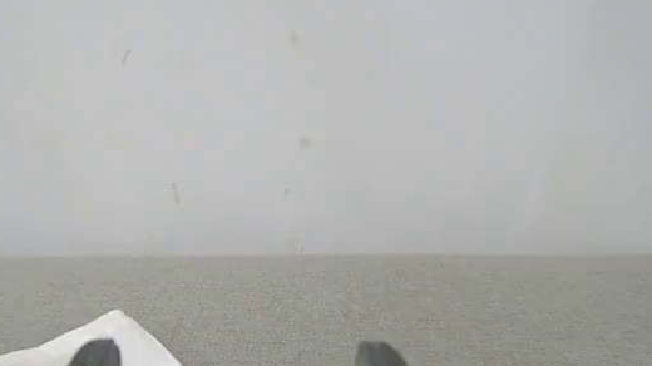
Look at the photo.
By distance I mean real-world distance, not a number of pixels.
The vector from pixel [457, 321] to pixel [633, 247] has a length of 336 mm.
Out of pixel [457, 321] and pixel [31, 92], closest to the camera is pixel [457, 321].
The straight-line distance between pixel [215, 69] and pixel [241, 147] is 73 mm.
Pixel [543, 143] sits 580 mm from the camera.
